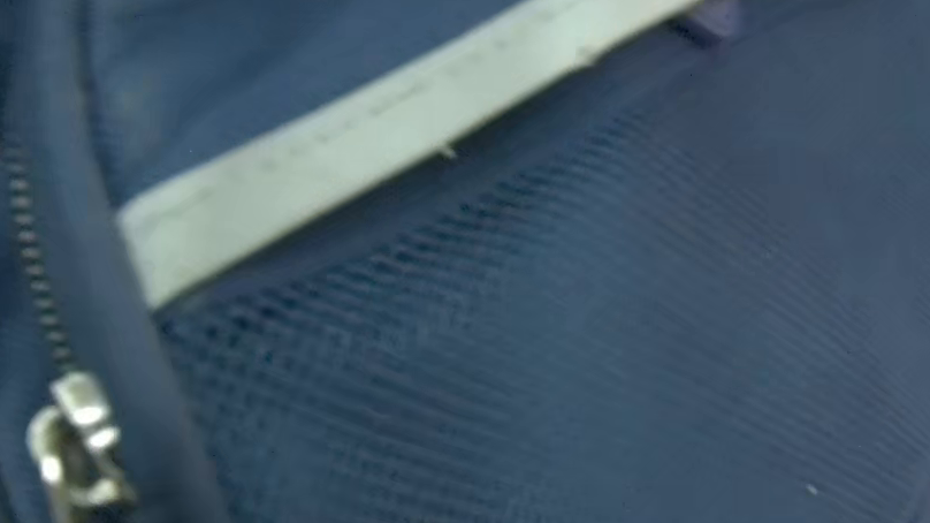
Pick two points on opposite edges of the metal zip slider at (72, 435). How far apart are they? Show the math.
True size ≈ 1.2 cm
Edge pixels: (54, 381), (98, 512)
Size in pixels = √((98 − 54)² + (512 − 381)²) = 138 px
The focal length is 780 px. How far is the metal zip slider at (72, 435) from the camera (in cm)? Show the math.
Depth = focal length × true size ÷ size in pixels = 780 × 1.2 ÷ 138 = 6.8 cm
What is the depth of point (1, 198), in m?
0.07
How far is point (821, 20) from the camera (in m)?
0.14
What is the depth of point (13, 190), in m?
0.07
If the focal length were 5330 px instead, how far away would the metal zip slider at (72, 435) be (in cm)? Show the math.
Depth = focal length × true size ÷ size in pixels = 5330 × 1.2 ÷ 138 = 46.3 cm
